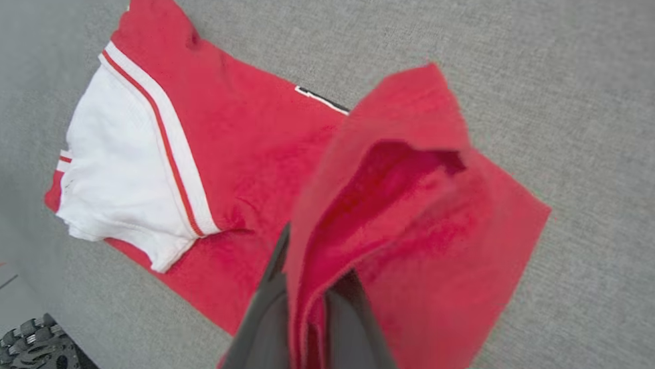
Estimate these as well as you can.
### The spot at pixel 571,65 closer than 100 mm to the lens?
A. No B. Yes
A.

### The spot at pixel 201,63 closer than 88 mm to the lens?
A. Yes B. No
B.

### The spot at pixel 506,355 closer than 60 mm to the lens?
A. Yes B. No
B.

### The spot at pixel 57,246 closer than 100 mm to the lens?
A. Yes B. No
B.

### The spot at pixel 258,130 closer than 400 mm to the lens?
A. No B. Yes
B.

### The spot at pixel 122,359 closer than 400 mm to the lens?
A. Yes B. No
A.

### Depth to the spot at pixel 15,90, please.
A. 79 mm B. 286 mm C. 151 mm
B.

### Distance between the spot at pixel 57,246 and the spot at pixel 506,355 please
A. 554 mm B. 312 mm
B.

